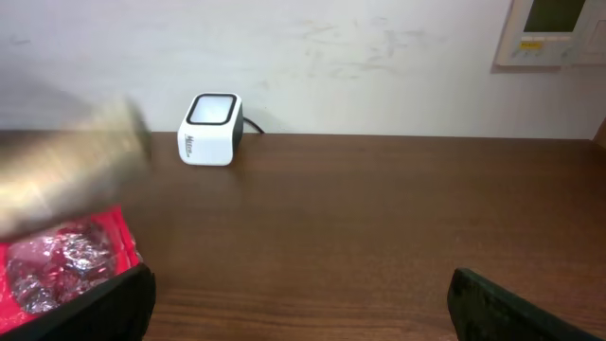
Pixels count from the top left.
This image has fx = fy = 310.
Prompt: Moving from the red snack packet @ (68, 259) to the white barcode scanner, does the horizontal pixel coordinate increase?
1: yes 2: no
Response: 1: yes

Prompt: Using only one horizontal arrow key, which one, right or left, walks a crosshair from the red snack packet @ (68, 259) onto the white barcode scanner?
1: left 2: right
Response: 2: right

